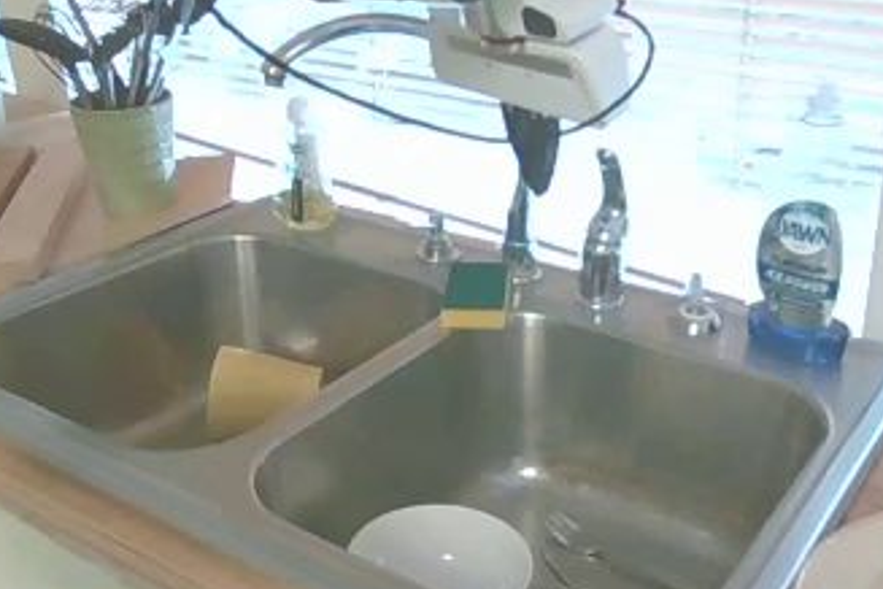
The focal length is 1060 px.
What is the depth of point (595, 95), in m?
0.806
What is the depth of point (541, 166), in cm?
92.1
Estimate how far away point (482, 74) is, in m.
0.897
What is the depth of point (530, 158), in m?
0.924
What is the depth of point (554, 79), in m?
0.834
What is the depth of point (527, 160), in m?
0.929
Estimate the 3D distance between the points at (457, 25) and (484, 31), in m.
0.067
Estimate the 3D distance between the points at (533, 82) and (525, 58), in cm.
2.0
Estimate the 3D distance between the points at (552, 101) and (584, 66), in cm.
6.2
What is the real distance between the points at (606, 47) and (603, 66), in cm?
1.5
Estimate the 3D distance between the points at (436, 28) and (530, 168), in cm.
14.6
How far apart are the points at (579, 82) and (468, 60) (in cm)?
13.0
